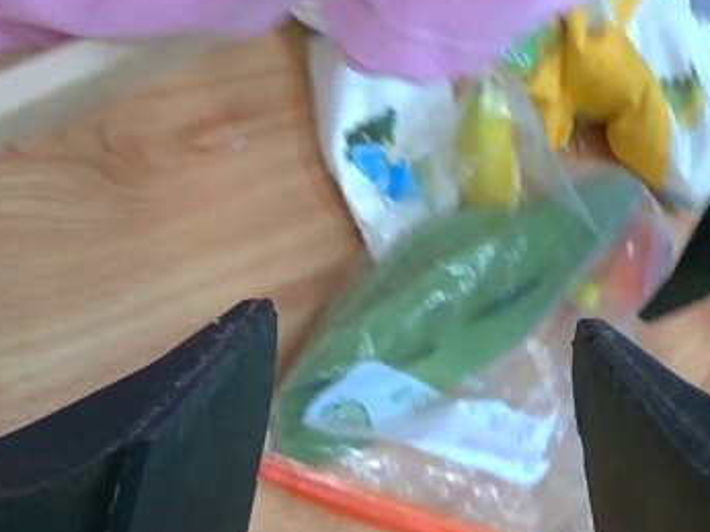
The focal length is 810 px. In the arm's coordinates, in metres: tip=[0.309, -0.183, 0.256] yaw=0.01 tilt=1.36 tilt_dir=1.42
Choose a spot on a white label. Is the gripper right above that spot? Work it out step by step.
White label: pixel (374, 403)
Where the gripper would land: (74, 466)
Offset right in the picture ≈ 0.131 m
Offset up in the picture ≈ 0.042 m
Picture right, in the arm's axes = (cos(yaw), sin(yaw)) = (cos(0.01), sin(0.01)) = (1.000, 0.010)
Picture up, in the arm's axes = (-sin(yaw), cos(yaw)) = (-0.010, 1.000)
Move = offset right × picture right + offset up × picture up = 0.131 × (1.000, 0.010) + 0.042 × (-0.010, 1.000) = (0.131, 0.043) m
Goal = tip + move = (0.309, -0.183) + (0.131, 0.043) = (0.440, -0.140) m
Distance to move = √(0.131² + 0.043²) = 0.138 m
Lined up (within 0.02 m)? 0.138 ≥ 0.02, so no
